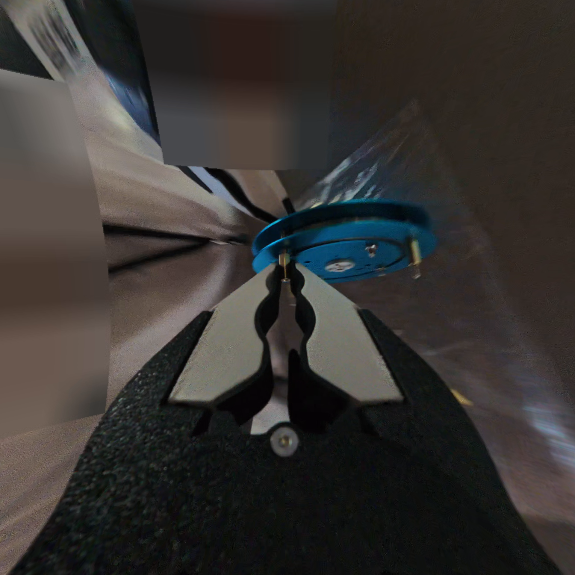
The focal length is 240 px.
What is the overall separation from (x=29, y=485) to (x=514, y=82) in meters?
0.463

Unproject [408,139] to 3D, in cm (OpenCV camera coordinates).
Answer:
(9.0, -11.0, 17.8)

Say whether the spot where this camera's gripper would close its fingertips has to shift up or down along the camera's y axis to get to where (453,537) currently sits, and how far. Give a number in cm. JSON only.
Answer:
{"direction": "down", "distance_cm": 5.6}

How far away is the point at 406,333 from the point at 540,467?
121mm

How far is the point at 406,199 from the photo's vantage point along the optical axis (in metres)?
0.188

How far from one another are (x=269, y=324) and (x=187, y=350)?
39 millimetres

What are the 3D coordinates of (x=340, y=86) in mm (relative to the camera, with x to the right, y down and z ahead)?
(44, -167, 200)

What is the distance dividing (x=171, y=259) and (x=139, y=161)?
0.499ft

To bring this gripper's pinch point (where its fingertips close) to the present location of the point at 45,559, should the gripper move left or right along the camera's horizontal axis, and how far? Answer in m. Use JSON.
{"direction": "left", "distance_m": 0.039}

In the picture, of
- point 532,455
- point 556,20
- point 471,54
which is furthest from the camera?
point 532,455

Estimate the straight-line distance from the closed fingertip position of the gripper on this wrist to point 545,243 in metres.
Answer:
0.157

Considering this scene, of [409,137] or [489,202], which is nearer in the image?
[489,202]

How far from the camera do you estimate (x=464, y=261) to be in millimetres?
173

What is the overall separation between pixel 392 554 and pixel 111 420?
64 mm

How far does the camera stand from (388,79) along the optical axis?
0.177m

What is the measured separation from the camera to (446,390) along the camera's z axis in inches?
2.60

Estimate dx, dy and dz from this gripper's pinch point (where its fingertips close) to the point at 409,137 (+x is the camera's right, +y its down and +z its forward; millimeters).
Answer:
(91, -95, 25)

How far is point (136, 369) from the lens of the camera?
28.3cm

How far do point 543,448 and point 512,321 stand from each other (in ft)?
0.301

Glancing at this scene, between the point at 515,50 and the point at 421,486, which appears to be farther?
the point at 515,50

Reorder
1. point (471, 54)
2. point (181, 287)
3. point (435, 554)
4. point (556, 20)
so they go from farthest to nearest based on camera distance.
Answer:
point (181, 287) > point (471, 54) > point (556, 20) > point (435, 554)

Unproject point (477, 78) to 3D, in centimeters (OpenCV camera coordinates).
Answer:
(11.7, -12.8, 14.9)

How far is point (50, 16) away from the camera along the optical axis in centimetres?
12.2

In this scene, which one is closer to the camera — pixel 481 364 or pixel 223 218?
pixel 481 364

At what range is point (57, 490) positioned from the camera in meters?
0.221

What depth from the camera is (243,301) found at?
0.099 meters

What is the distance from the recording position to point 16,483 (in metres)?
0.204
